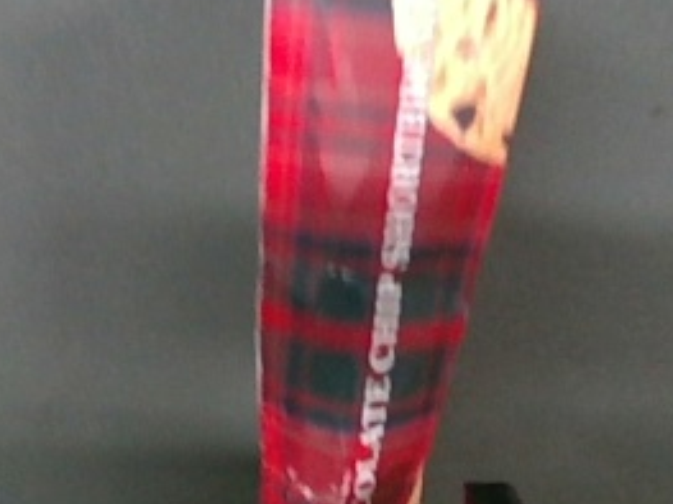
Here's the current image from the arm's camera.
Do you have the box in sight? True or false?
Answer:
true
